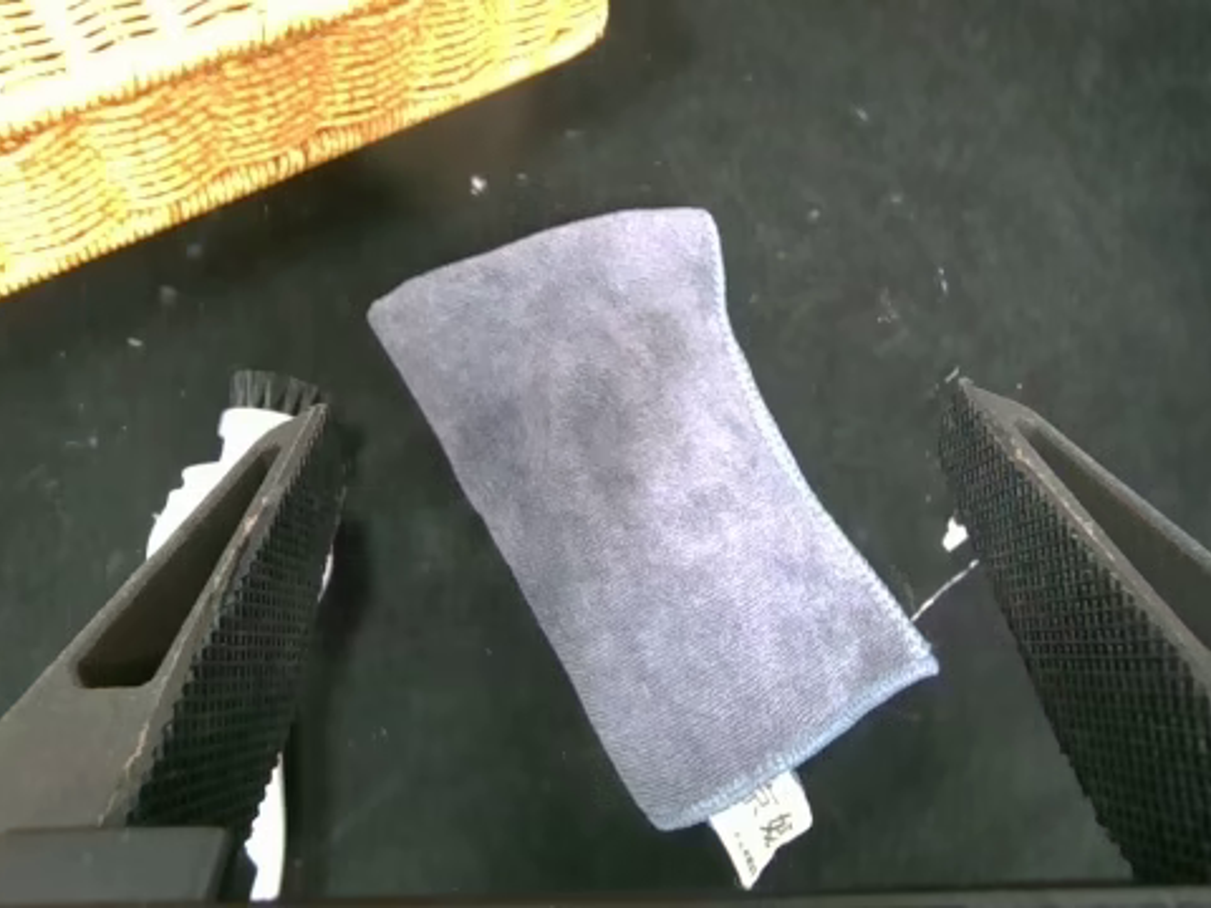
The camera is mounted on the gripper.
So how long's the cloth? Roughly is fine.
0.17 meters.

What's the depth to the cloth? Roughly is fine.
0.23 meters.

